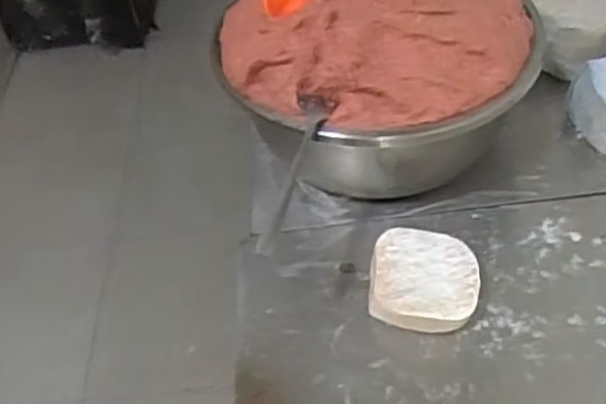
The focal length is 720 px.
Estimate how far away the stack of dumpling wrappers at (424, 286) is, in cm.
57.0
